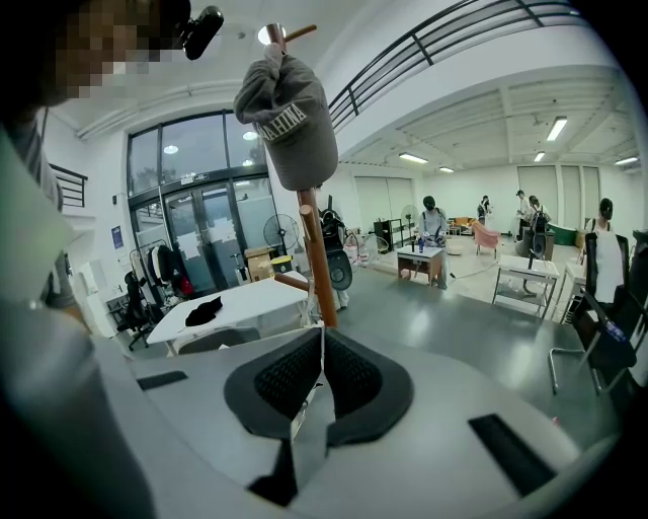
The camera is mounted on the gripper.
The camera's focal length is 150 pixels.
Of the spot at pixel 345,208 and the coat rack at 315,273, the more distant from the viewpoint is the spot at pixel 345,208.
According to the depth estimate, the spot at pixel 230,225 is 304 centimetres from the camera.
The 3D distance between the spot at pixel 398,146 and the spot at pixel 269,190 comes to 312 centimetres.
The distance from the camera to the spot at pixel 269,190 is 334 centimetres.
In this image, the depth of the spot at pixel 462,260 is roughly 300 centimetres.
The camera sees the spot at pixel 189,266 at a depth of 270 centimetres.
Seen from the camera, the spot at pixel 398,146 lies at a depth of 279 centimetres.
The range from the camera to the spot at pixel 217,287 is 304 centimetres.
